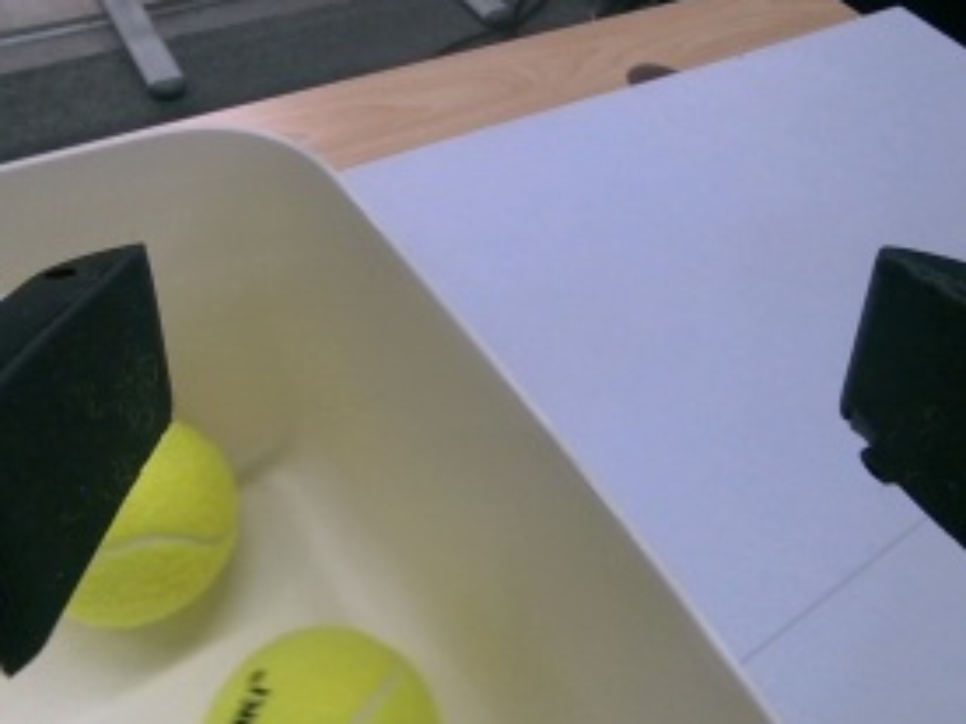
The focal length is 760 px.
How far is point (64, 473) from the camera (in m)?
0.073
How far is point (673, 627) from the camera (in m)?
0.135
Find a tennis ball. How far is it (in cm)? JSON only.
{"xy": [155, 564], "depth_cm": 21.8}
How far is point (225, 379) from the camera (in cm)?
26.0
